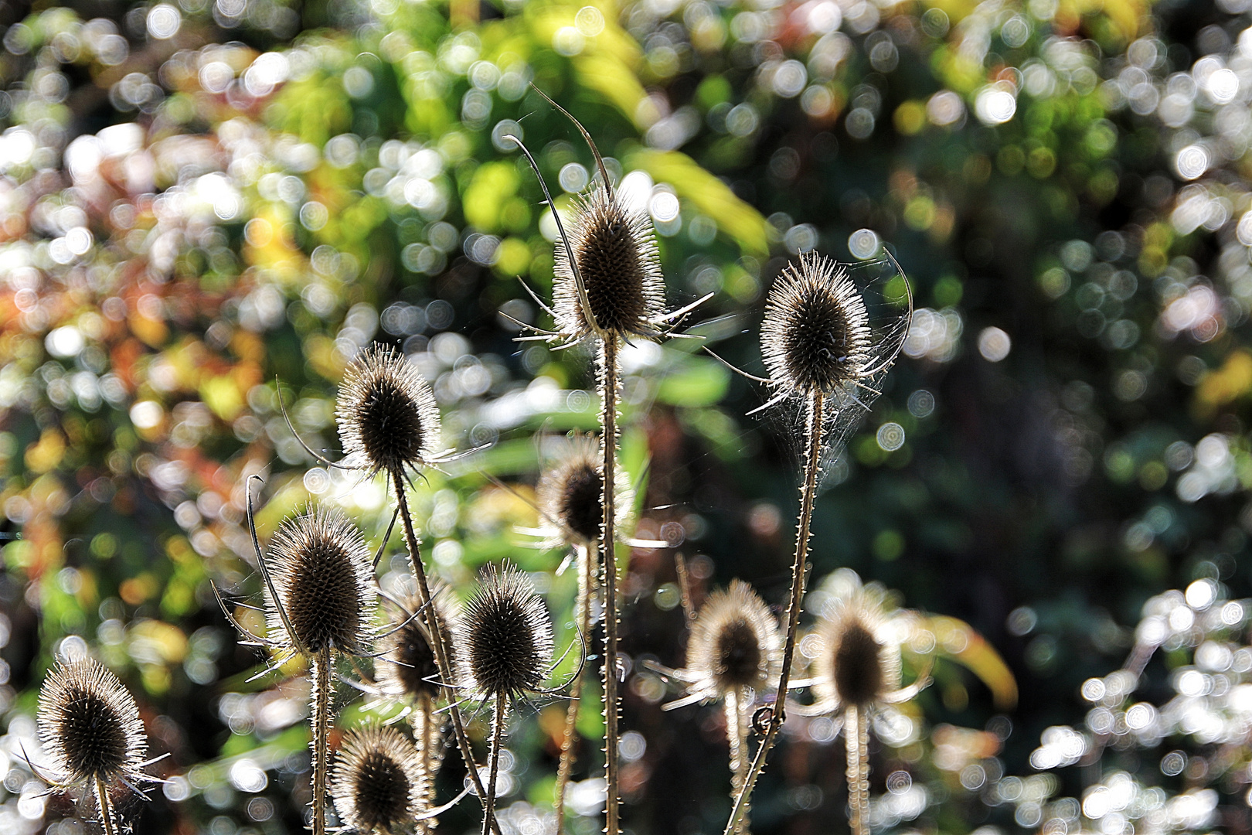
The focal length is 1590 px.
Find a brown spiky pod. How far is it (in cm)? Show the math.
Position in the image: (321, 584)
Opposite edges: (317, 505), (324, 649)
Apparent size = sqrt((324 - 317)^2 + (649 - 505)^2) = 144 px
Actual size ≈ 6.5 cm
Distance = focal length * actual size / apparent size = 1590 * 6.5 / 144 = 71.8 cm
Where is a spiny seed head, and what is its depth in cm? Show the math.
Position in the image: (610, 270)
Opposite edges: (603, 188), (615, 335)
Apparent size = sqrt((615 - 603)^2 + (335 - 188)^2) = 147 px
Actual size ≈ 6.7 cm
Distance = focal length * actual size / apparent size = 1590 * 6.7 / 147 = 72.5 cm
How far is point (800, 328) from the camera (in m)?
0.74
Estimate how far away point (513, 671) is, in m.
0.72
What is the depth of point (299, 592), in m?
0.71
